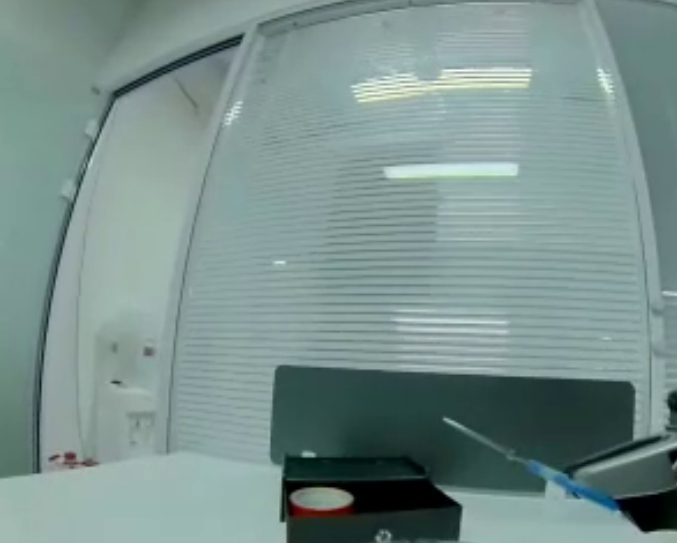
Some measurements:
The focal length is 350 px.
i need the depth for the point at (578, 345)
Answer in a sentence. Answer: In this image, the depth of the point at (578, 345) is roughly 0.607 m.
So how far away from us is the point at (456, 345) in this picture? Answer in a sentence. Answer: The range from the camera to the point at (456, 345) is 0.707 m.
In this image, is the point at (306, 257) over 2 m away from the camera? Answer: no
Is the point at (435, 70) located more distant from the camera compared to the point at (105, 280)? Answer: no
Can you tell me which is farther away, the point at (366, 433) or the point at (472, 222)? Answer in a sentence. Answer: Ranking the point at (366, 433) and the point at (472, 222) by depth, the farther comes out as the point at (472, 222).
